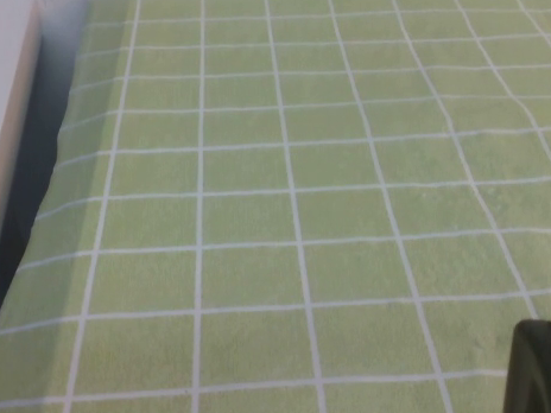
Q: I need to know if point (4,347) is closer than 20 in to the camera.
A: Yes
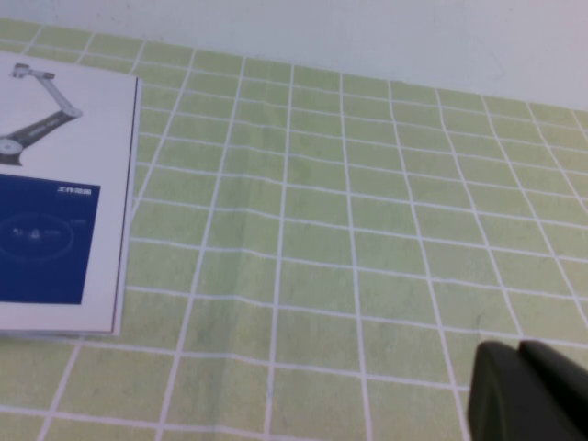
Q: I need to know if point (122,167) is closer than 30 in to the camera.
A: Yes
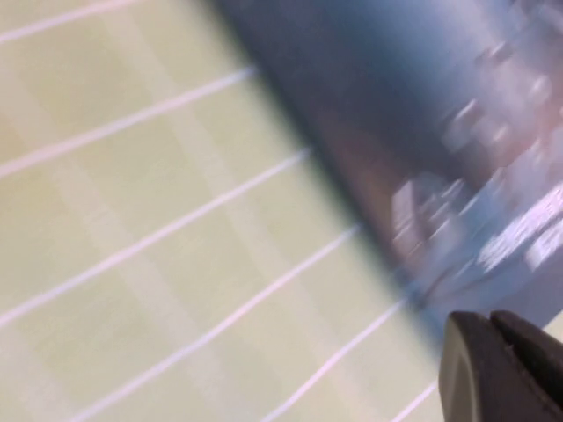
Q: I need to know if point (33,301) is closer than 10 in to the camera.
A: Yes
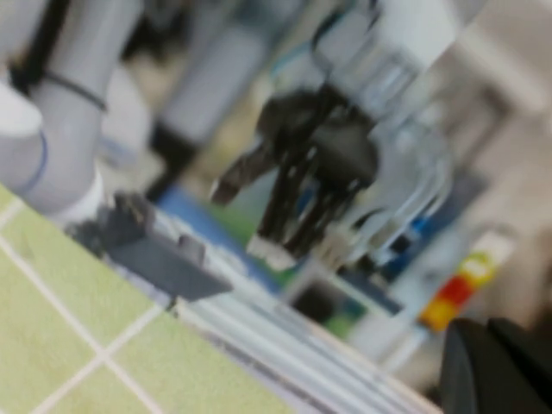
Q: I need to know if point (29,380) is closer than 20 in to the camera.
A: Yes
